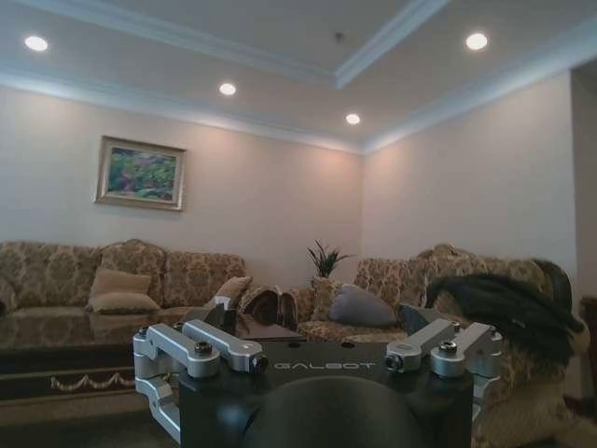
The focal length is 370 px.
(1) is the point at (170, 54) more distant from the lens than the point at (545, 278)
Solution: yes
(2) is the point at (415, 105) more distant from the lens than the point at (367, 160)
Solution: no
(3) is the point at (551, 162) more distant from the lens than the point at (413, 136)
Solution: no
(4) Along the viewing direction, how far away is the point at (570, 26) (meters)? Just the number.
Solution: 2.46
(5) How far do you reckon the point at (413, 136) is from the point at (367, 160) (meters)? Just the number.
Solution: 0.83
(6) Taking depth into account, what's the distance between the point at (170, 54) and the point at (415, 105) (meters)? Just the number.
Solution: 2.38
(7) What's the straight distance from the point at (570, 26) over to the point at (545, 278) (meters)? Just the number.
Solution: 1.81
